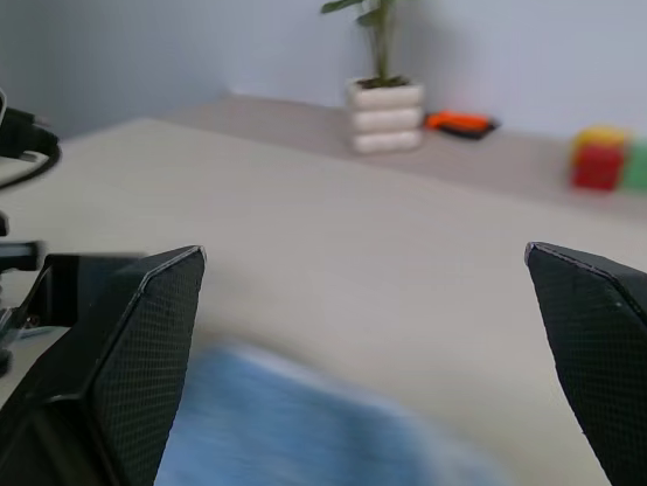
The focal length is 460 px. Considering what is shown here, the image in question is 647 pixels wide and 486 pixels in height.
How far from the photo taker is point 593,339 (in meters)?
0.077

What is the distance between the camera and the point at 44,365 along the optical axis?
0.060 metres

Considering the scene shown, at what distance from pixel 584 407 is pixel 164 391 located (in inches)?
2.80

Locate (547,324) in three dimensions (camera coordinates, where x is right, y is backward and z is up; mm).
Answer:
(45, -93, -16)

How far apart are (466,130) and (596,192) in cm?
21.5

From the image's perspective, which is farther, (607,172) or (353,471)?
(607,172)

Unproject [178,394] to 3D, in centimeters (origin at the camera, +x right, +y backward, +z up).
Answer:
(-2.6, -8.2, -2.7)

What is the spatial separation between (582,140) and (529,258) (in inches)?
16.48

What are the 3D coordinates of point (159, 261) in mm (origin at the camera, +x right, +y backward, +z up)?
(-30, -85, -3)

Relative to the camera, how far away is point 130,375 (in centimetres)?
6.5

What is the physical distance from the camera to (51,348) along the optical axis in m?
0.063

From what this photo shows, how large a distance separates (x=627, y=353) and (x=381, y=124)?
52.4 centimetres

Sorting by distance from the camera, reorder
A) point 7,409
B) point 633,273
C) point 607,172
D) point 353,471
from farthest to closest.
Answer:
point 607,172, point 353,471, point 633,273, point 7,409

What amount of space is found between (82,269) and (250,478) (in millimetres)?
111

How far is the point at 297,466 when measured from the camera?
0.651 feet

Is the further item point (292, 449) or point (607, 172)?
point (607, 172)

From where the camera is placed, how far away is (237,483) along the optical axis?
0.196m

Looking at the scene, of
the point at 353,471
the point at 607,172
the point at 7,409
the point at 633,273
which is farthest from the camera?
the point at 607,172

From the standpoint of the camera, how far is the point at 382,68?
24.31 inches

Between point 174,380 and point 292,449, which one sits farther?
point 292,449

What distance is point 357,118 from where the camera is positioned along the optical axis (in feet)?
1.838

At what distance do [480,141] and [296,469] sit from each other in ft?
1.663

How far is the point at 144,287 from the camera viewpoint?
0.072 meters
